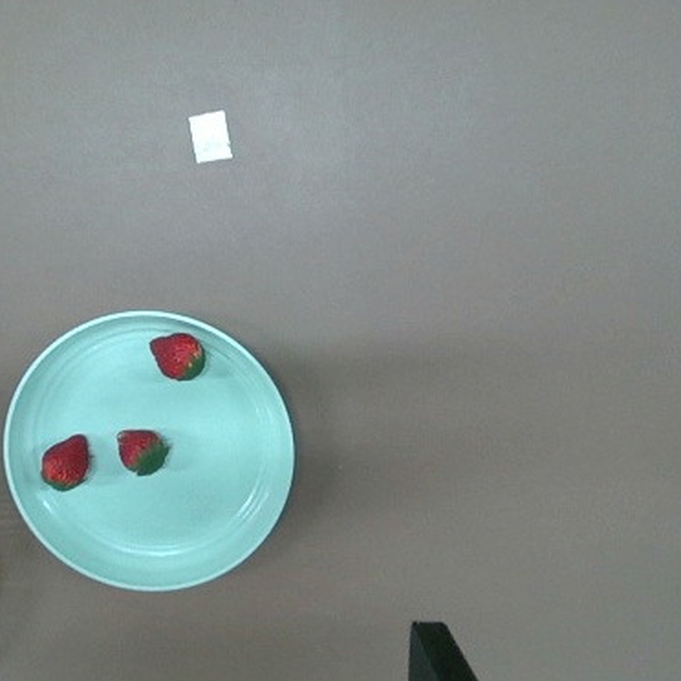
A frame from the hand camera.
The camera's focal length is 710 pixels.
[request] Give the vertical distance between the gripper's pointing direction and the red strawberry at 178,352 in the hand-mounted camera view. (Unit: centimetres) Tell me briefly.
[reply] Should be 4.7 centimeters up.
[request] Looking at the image, how far left or right of the fingertips is the mint-green plate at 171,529, in centimetres? Tell me briefly.
[reply] 4.5 centimeters to the left, more or less.
[request] Measured only along the gripper's pointing direction, how far away from the fingertips is the mint-green plate, in centimetres? Tell me briefly.
[reply] About 34.2 centimeters, forward only.
[request] How much approach distance remains between the fingertips and the red strawberry at 178,352, in centimetres? Tell me briefly.
[reply] It's 29.9 centimeters.
